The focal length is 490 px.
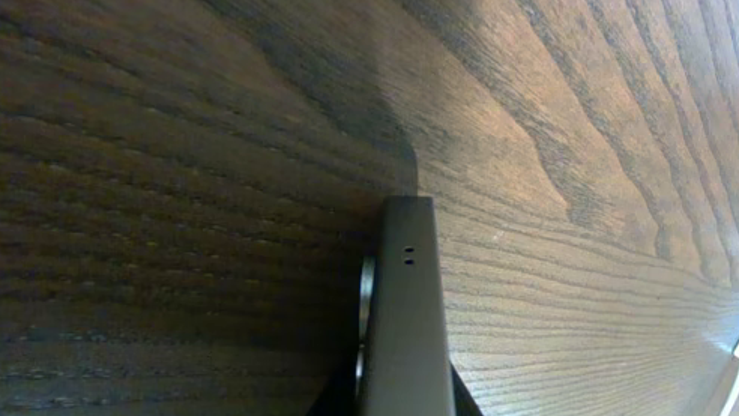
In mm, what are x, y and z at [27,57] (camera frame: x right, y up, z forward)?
(-32, 14, 47)

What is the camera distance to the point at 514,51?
0.289ft

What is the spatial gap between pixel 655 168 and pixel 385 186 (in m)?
0.117

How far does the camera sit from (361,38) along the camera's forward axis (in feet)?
0.222

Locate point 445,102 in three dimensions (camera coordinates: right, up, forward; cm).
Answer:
(1.3, 1.8, 8.2)

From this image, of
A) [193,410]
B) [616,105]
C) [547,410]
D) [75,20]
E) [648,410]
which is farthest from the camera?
[648,410]

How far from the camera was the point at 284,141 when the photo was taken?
0.219 ft

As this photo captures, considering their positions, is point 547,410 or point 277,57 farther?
point 547,410

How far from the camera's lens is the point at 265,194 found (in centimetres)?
6.8

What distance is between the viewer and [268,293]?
75 millimetres

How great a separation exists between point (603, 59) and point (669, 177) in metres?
0.080

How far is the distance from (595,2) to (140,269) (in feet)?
0.317

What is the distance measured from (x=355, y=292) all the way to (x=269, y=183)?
0.094ft

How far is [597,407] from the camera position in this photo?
22.3cm

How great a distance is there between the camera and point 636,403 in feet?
0.906

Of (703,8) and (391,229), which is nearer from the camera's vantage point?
(391,229)

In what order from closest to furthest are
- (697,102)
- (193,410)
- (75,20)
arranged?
(75,20) → (193,410) → (697,102)

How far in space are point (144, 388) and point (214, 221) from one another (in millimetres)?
25

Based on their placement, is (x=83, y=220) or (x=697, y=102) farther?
(x=697, y=102)

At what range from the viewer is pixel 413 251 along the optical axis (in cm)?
7.3

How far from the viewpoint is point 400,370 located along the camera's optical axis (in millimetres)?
55

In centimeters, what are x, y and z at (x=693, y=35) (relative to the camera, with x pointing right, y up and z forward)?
(9.2, 4.9, 13.3)

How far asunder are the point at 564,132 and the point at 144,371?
3.72 inches
